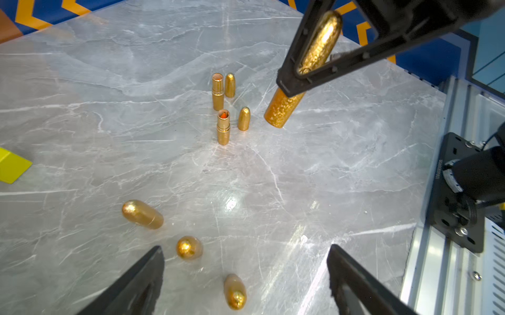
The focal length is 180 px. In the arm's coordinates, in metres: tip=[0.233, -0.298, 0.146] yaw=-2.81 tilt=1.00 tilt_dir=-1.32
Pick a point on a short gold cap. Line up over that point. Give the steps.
Short gold cap: pixel (244, 117)
Spot straight below the gripper: (233, 259)
Gap right in the picture ≈ 0.009 m
Gap up in the picture ≈ 0.177 m
Picture right, in the arm's axes = (cos(yaw), sin(yaw)) = (cos(-2.81), sin(-2.81)) = (-0.946, -0.326)
Picture up, in the arm's axes = (-sin(yaw), cos(yaw)) = (0.326, -0.946)
Move = gap right × picture right + gap up × picture up = 0.009 × (-0.946, -0.326) + 0.177 × (0.326, -0.946) = (0.049, -0.170) m
New position = tip + move = (0.233, -0.298) + (0.049, -0.170) = (0.282, -0.468) m
Length of the move = √(0.049² + (-0.170)²) = 0.177 m
Lined up already (within 0.02 m)? 0.177 ≥ 0.02, so no
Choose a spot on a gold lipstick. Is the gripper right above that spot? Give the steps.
Gold lipstick: pixel (283, 105)
Spot straight below the gripper: (233, 259)
Gap right in the picture ≈ 0.025 m
Gap up in the picture ≈ 0.090 m
Picture right, in the arm's axes = (cos(yaw), sin(yaw)) = (cos(-2.81), sin(-2.81)) = (-0.946, -0.326)
Picture up, in the arm's axes = (-sin(yaw), cos(yaw)) = (0.326, -0.946)
Move = gap right × picture right + gap up × picture up = 0.025 × (-0.946, -0.326) + 0.090 × (0.326, -0.946) = (0.006, -0.093) m
New position = tip + move = (0.233, -0.298) + (0.006, -0.093) = (0.239, -0.391) m
Length of the move = √(0.006² + (-0.093)²) = 0.093 m
Lined up (within 0.02 m)? 0.093 ≥ 0.02, so no
